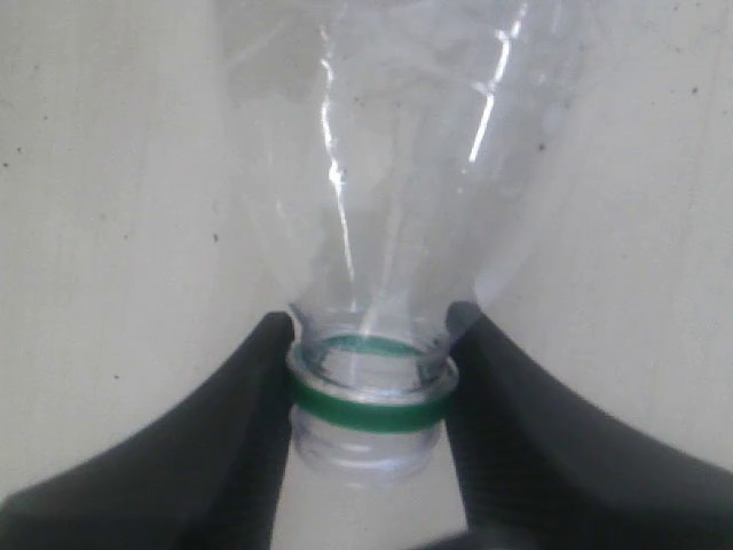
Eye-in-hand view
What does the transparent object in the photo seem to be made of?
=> Clear plastic
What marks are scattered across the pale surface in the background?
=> Small dark specks are scattered across the pale surface.
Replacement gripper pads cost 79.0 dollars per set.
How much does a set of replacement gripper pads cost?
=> A set of replacement gripper pads costs 79.0 dollars.
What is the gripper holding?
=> A clear bottle's neck
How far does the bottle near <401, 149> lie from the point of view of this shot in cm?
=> Looks like 13.5 cm.
